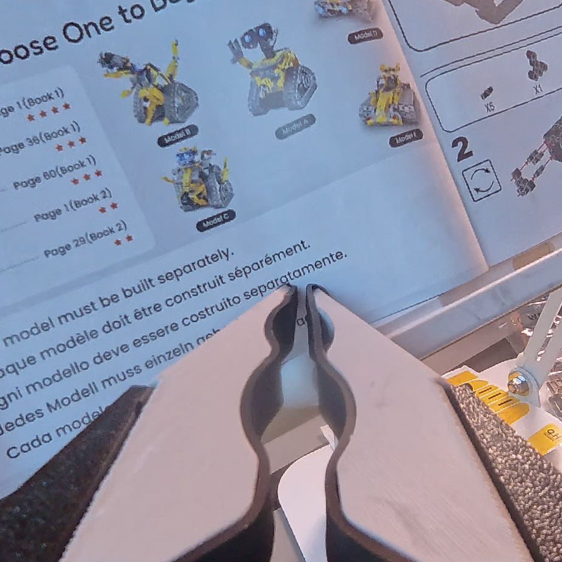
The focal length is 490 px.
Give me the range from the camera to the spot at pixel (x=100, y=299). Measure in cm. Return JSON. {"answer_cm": 14.0}
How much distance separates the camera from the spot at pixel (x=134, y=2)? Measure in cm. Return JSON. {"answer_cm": 15.1}
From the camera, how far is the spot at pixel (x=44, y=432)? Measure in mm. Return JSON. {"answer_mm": 133}
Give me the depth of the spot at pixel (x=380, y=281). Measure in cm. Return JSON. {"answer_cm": 15.0}
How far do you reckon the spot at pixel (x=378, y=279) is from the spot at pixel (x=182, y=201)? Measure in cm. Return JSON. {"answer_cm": 6.2}
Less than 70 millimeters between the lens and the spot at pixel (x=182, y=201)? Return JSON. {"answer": false}
